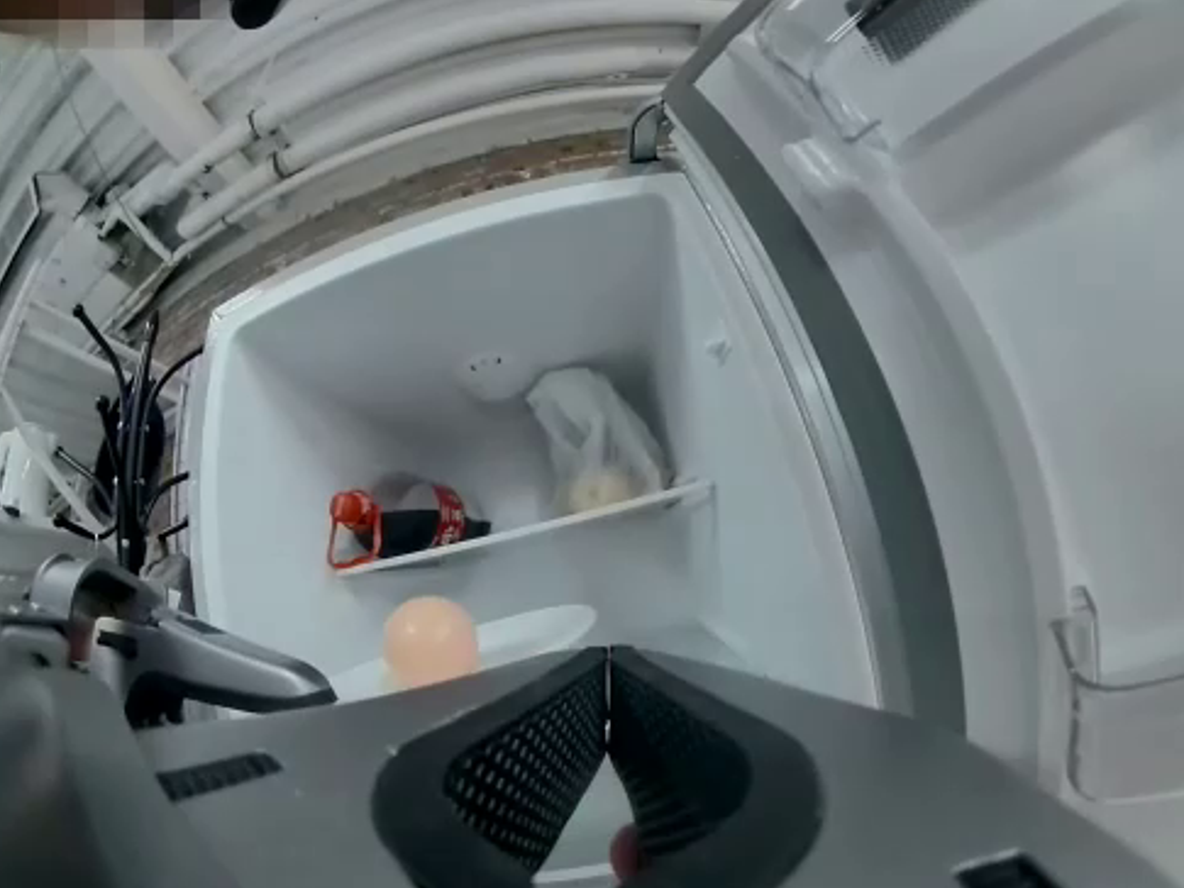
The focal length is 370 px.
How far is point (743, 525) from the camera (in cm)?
31.1
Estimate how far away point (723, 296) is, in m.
0.240
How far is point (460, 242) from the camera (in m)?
0.257
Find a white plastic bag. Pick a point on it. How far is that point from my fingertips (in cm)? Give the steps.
Where the fingertips would meet: pixel (587, 648), depth ≈ 10.7 cm
White plastic bag: pixel (604, 452), depth ≈ 46.6 cm
Ahead = object depth - fingertip depth = 46.6 - 10.7 = 35.9 cm
Right of the fingertips ≈ -0.1 cm
Down from the fingertips ≈ -8.1 cm
Total distance = √(ahead² + right² + down²) = √(35.9² + (-0.1)² + (-8.1)²) = 36.8 cm
